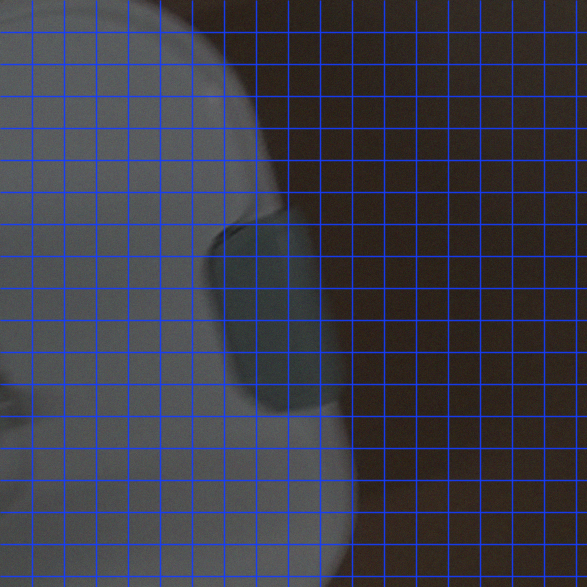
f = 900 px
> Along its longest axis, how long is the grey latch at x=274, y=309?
Maybe 2.5 in.
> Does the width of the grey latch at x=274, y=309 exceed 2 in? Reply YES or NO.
NO
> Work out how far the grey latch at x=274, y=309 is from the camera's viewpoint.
11.5 in.
